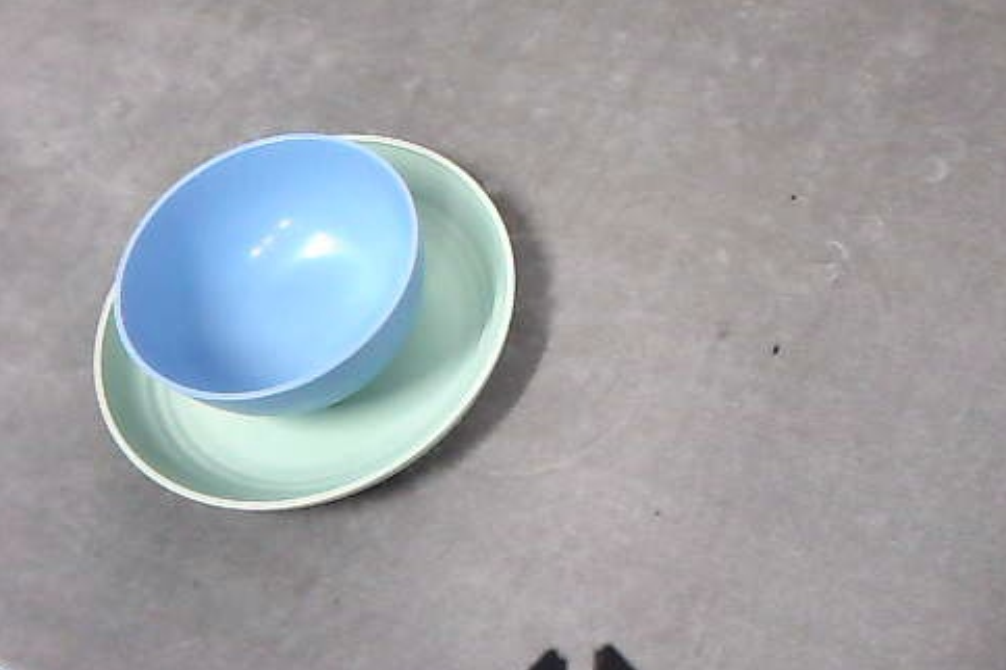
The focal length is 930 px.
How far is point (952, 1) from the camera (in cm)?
47.7
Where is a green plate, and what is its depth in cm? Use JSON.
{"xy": [215, 456], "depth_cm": 43.2}
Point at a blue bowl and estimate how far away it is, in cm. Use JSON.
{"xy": [271, 275], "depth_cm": 45.1}
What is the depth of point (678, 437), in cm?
39.9
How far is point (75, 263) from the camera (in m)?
0.496
